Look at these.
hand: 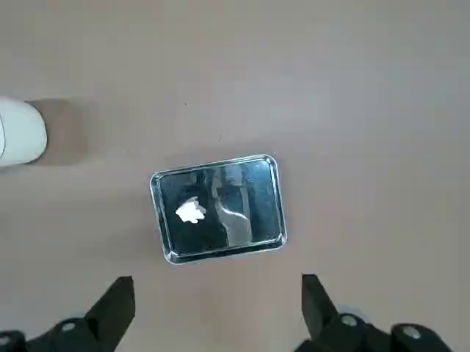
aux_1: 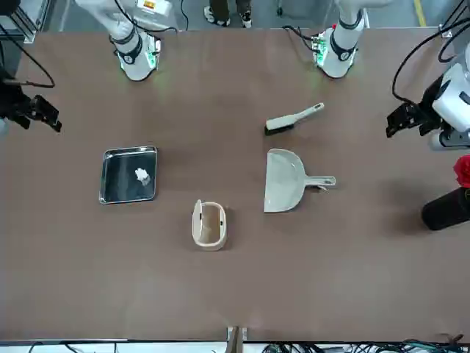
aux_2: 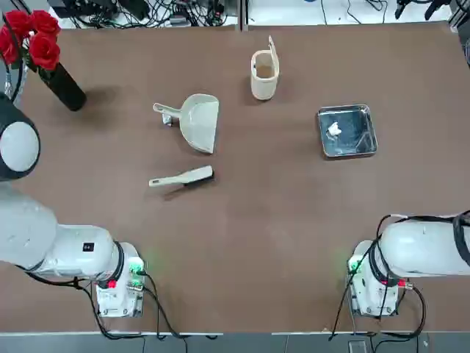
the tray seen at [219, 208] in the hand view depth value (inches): 23.7
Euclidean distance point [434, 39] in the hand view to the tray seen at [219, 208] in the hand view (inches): 21.7
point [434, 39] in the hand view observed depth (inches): 22.2
